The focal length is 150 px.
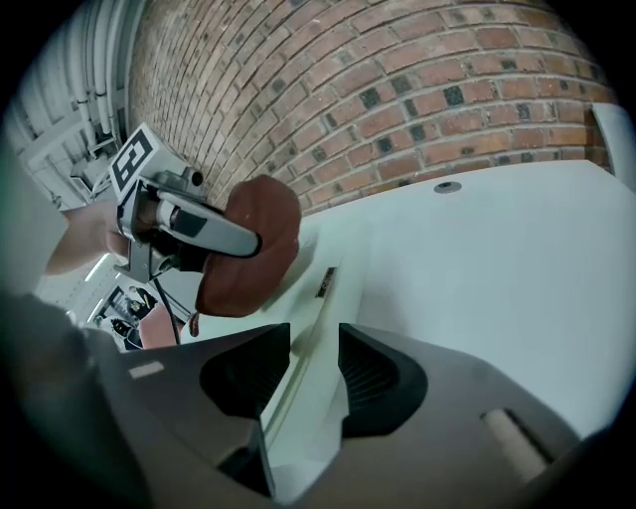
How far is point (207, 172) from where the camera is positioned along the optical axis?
64.6 cm

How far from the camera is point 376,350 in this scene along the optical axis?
0.200 ft

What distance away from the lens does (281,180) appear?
1.688ft

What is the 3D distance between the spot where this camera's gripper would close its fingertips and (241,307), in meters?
0.071

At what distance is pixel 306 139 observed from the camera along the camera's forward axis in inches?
14.83

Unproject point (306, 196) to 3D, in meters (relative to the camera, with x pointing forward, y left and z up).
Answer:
(0.522, 0.038, 0.199)

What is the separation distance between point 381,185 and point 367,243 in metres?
0.233

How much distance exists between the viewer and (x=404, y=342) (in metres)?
0.063

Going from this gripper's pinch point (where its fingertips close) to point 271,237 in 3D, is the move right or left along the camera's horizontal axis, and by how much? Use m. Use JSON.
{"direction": "left", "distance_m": 0.036}

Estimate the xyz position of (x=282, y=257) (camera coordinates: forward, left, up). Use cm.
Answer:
(14.3, 3.3, -0.6)

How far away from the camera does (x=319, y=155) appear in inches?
15.68

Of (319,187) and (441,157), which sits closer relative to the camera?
(441,157)

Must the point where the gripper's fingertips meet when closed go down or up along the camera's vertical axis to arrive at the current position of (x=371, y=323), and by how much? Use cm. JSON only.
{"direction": "down", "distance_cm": 2.5}

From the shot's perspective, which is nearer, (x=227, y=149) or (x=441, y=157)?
(x=441, y=157)

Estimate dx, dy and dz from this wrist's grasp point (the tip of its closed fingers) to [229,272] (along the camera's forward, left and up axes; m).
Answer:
(0.020, 0.074, 0.033)

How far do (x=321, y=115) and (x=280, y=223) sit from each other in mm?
373

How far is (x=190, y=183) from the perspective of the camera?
0.441 feet

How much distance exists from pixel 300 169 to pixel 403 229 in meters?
0.380

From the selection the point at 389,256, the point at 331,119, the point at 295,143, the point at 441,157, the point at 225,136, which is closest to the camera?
the point at 389,256

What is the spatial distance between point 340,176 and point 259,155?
30.8 cm

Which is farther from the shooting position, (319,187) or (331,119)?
(319,187)

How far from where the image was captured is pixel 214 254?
4.95 inches

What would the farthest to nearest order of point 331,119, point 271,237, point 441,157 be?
point 331,119, point 441,157, point 271,237

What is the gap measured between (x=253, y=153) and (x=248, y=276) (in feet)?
1.781

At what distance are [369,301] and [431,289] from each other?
0.238 feet

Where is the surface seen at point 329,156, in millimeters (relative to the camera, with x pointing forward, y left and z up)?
(389, -35, 273)

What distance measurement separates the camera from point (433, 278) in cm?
14.3
